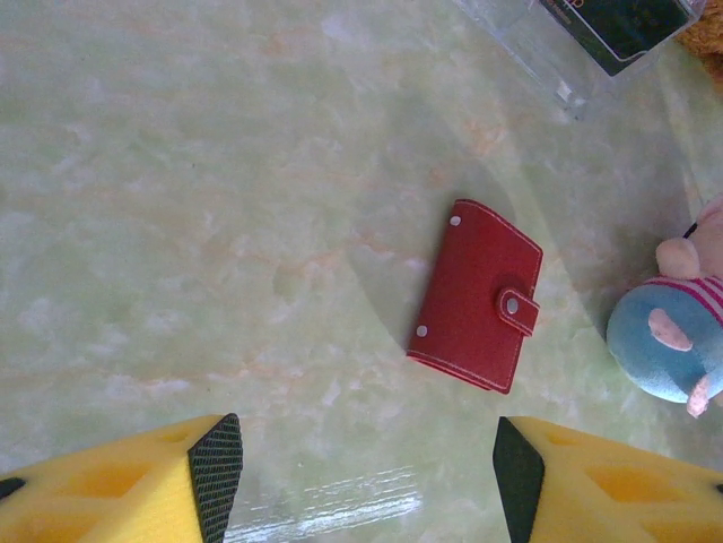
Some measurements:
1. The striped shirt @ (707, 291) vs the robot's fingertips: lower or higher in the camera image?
In the camera image, the striped shirt @ (707, 291) appears higher than the robot's fingertips.
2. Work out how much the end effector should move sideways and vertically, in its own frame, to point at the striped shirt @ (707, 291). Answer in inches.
It's 9.2 in to the right and 3.4 in down.
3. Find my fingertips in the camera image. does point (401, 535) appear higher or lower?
Point (401, 535) is lower in the camera image.
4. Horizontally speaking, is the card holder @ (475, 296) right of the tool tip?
yes
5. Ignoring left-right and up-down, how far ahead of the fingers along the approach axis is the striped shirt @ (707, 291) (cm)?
Around 19.3 cm to go.
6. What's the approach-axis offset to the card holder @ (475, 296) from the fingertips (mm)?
160 mm along the approach axis.
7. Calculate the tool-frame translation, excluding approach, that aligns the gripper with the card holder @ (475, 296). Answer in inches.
To line the gripper up with the card holder @ (475, 296) in its own frame, it should move 2.5 in to the right and 2.9 in down.
